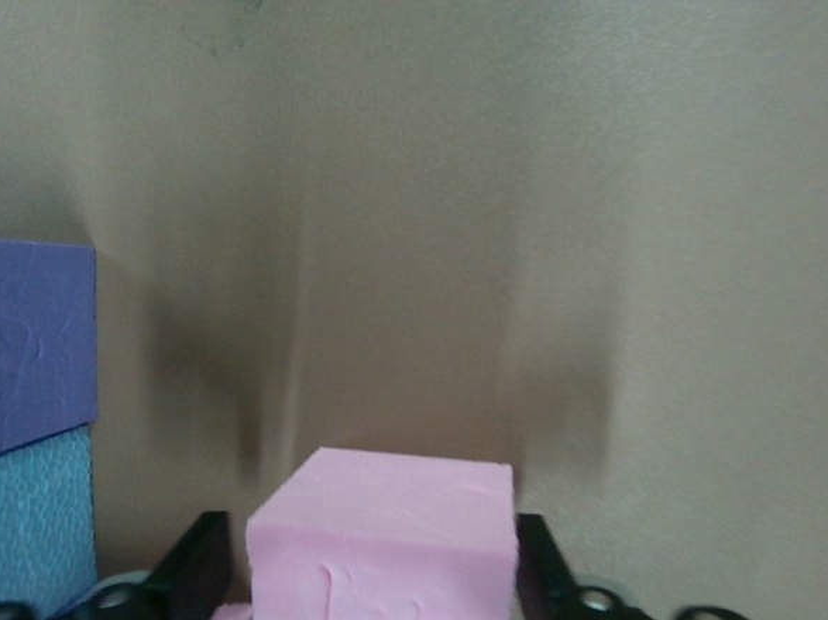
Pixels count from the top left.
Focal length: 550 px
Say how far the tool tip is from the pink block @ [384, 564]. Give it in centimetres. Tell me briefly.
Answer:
About 4.9 centimeters straight-line.
